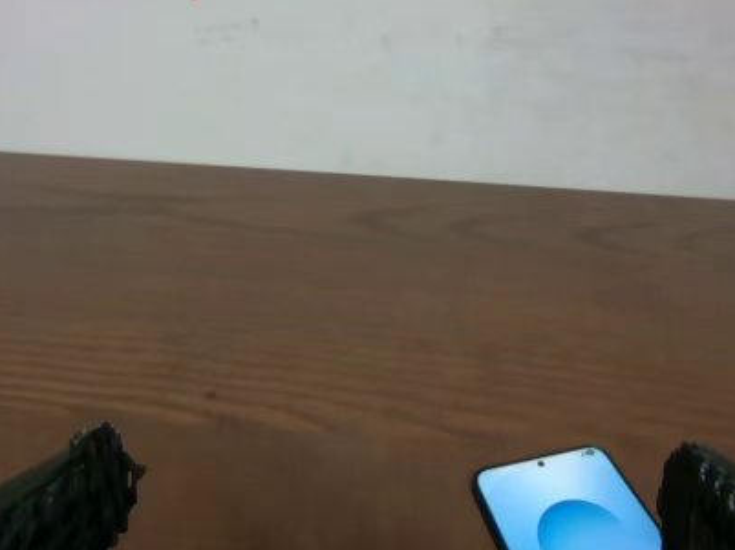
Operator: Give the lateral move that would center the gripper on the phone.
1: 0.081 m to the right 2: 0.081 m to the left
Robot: 1
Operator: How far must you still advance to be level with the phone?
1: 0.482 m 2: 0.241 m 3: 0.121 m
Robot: 3
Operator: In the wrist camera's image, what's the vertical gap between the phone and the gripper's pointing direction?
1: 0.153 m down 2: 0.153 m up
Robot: 1
